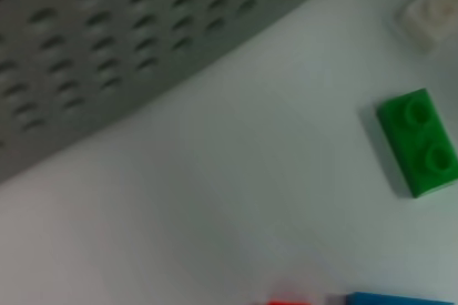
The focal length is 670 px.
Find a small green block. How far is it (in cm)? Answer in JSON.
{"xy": [410, 120], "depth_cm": 20.7}
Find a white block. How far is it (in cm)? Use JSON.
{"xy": [433, 17], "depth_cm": 21.7}
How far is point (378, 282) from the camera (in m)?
0.206
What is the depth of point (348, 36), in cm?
22.2
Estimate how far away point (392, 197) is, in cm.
21.3
